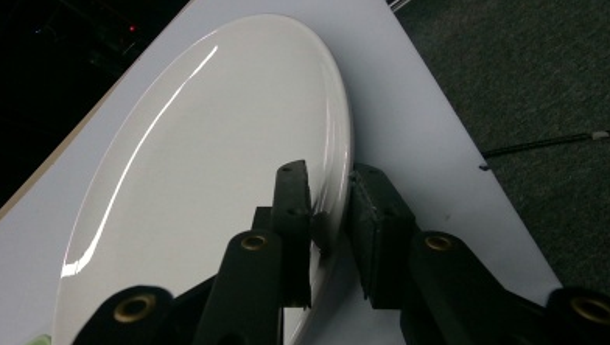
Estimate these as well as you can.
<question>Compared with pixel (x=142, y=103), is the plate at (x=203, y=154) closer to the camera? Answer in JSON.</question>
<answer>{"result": true}</answer>
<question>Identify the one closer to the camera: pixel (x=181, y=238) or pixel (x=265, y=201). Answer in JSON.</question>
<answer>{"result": "pixel (x=265, y=201)"}</answer>
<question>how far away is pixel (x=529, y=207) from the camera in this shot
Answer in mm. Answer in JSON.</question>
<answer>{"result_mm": 708}</answer>
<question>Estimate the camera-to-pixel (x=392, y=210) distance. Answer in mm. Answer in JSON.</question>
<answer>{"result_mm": 71}</answer>
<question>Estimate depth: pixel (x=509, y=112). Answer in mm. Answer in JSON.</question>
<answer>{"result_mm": 801}</answer>
